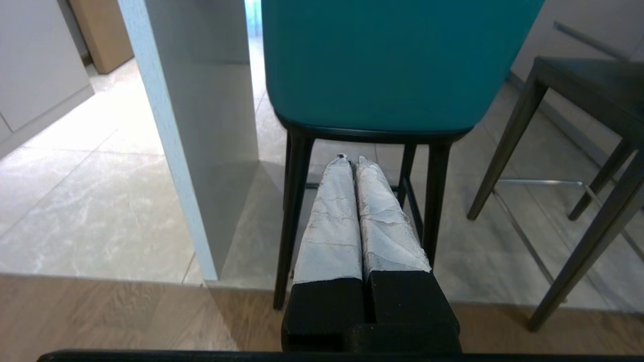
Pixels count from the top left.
**Question:** distance camera pixel column 191, row 232
**Answer:** 32.6 inches

**Question:** Checking: how far is pixel column 309, row 40 from my camera right now?
**Answer:** 17.4 inches

**Question:** What's the z-distance of pixel column 531, row 229 from the camera?
**Answer:** 47.0 inches

**Question:** Measure how far pixel column 271, row 27 and pixel column 191, row 232 are from each other.
**Answer:** 22.4 inches

**Question:** With pixel column 41, row 227 as zero, what's the depth of pixel column 75, row 91?
**Answer:** 24.9 inches

**Question:** What's the distance from my viewpoint to pixel column 147, row 219?
**Answer:** 44.6 inches

**Question:** What depth would a depth sensor at the camera report for pixel column 271, row 27?
**Answer:** 17.8 inches

